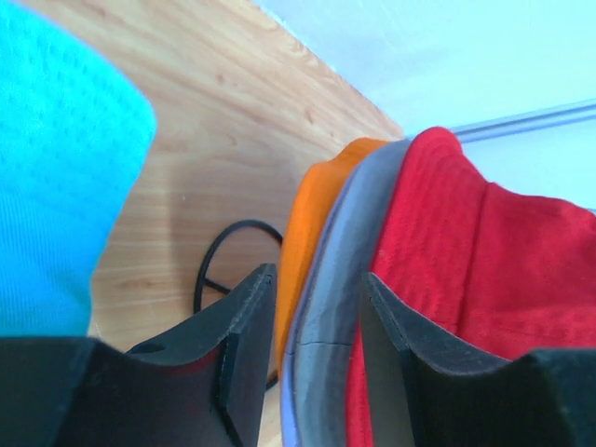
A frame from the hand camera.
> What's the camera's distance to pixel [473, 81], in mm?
600 millimetres
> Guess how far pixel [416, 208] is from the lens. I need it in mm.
193 millimetres
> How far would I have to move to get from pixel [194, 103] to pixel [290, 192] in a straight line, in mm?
137 millimetres
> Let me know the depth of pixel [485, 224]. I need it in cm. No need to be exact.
20 centimetres
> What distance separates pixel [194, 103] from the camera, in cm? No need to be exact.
31 centimetres
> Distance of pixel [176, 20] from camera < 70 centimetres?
yes
